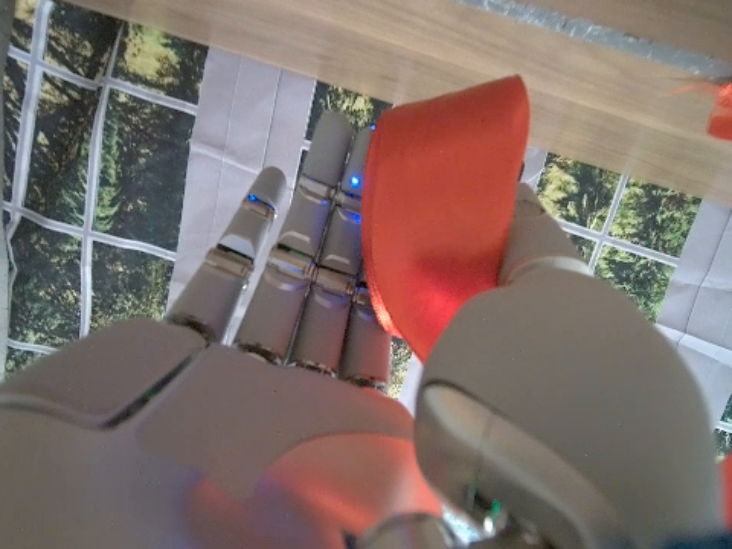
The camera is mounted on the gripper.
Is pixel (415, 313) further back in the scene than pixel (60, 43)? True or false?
false

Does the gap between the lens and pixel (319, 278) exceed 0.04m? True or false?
true

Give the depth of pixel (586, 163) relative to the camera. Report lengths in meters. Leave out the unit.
0.482

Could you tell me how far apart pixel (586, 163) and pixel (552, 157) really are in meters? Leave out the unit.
0.047

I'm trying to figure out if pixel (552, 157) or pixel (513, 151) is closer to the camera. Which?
pixel (513, 151)

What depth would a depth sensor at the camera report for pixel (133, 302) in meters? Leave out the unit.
0.529

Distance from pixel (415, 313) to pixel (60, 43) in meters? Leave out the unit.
0.668

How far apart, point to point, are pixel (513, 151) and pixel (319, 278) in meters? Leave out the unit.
0.066

